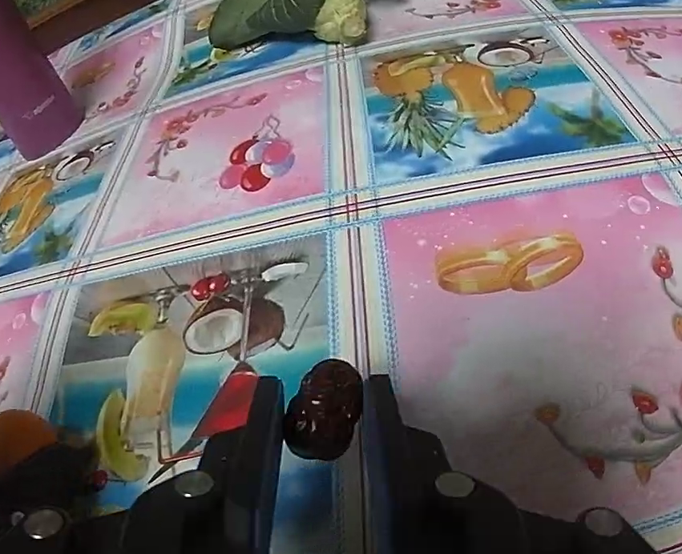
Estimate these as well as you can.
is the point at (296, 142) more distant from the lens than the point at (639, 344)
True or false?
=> true
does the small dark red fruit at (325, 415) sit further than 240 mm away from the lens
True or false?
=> false
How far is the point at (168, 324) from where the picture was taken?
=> 191 mm
